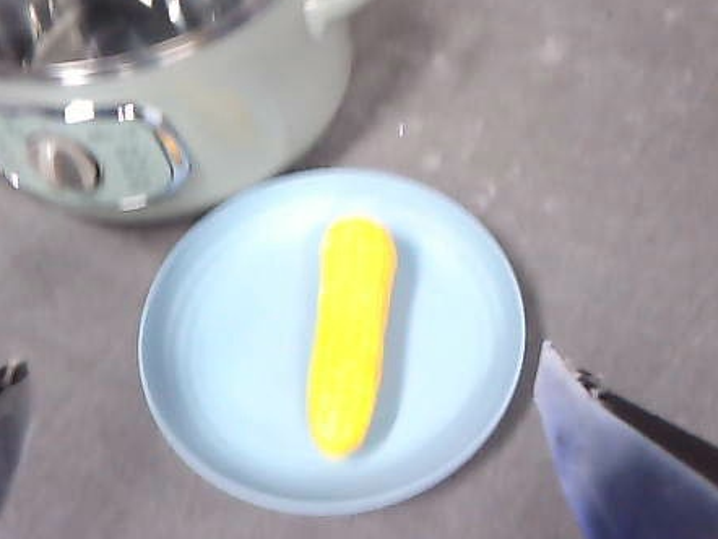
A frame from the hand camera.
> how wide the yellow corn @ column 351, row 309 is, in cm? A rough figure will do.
roughly 3 centimeters
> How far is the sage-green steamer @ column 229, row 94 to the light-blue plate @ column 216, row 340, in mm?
roughly 133 millimeters
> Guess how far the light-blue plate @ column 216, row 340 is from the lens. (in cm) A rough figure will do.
roughly 40 centimeters
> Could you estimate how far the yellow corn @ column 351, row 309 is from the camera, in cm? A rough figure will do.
roughly 37 centimeters
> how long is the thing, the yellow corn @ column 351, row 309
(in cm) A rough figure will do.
roughly 13 centimeters
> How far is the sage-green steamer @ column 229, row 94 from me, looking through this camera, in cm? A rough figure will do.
roughly 38 centimeters
